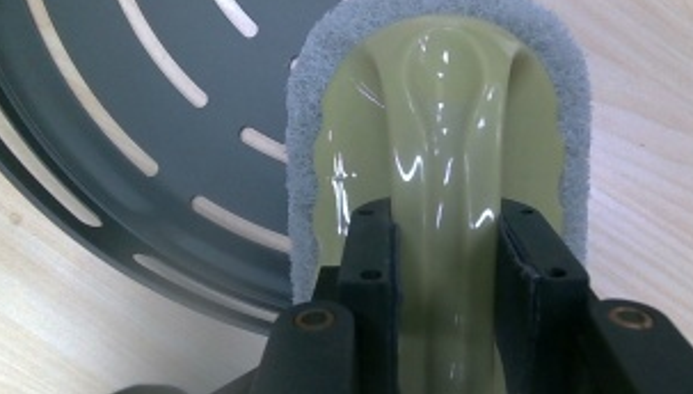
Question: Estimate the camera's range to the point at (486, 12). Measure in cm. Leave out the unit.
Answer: 12.4

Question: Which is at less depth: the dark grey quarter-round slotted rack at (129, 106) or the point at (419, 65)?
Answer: point at (419, 65)

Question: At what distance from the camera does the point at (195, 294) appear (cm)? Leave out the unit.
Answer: 22.9

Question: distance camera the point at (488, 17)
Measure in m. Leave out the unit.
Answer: 0.125

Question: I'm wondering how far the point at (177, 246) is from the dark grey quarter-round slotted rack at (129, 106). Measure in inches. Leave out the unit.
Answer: 2.8

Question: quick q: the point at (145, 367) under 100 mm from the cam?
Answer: nope

